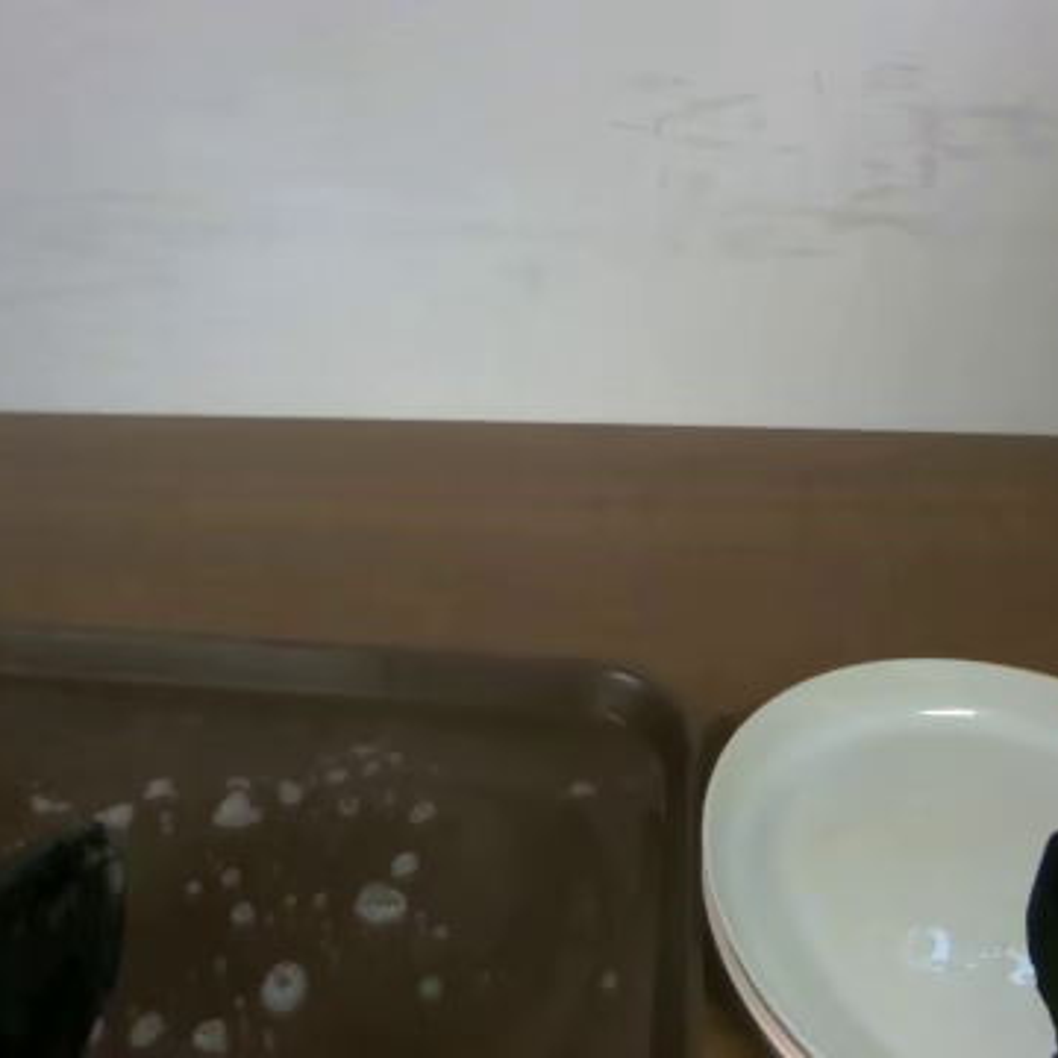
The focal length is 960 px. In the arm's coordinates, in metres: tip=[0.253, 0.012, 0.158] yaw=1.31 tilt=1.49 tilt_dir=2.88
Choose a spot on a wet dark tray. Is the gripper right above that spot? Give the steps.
Wet dark tray: at (327, 777)
Going straight down, the gripper lands: below the image
Offset right in the image ≈ -0.093 m
Offset up in the image ≈ 0.193 m
Image right, in the arm's axes = (cos(yaw), sin(yaw)) = (cos(1.31), sin(1.31)) = (0.258, 0.966)
Image up, in the arm's axes = (-sin(yaw), cos(yaw)) = (-0.966, 0.258)
Move = offset right × image right + offset up × image up = -0.093 × (0.258, 0.966) + 0.193 × (-0.966, 0.258) = (-0.210, -0.040) m
Target = tip + move = (0.253, 0.012) + (-0.210, -0.040) = (0.043, -0.028) m
Distance to move = √((-0.210)² + (-0.040)²) = 0.214 m
Lined up (within 0.02 m)? 0.214 ≥ 0.02, so no
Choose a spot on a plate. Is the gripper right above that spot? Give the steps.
Plate: at (903, 777)
Going straight down, the gripper lands: below the image
Offset right in the image ≈ 0.111 m
Offset up in the image ≈ 0.182 m
Image right, in the arm's axes = (cos(yaw), sin(yaw)) = (cos(1.31), sin(1.31)) = (0.258, 0.966)
Image up, in the arm's axes = (-sin(yaw), cos(yaw)) = (-0.966, 0.258)
Move = offset right × image right + offset up × image up = 0.111 × (0.258, 0.966) + 0.182 × (-0.966, 0.258) = (-0.147, 0.154) m
Target = tip + move = (0.253, 0.012) + (-0.147, 0.154) = (0.106, 0.166) m
Distance to move = √((-0.147)² + 0.154²) = 0.213 m
Lined up (within 0.02 m)? 0.213 ≥ 0.02, so no
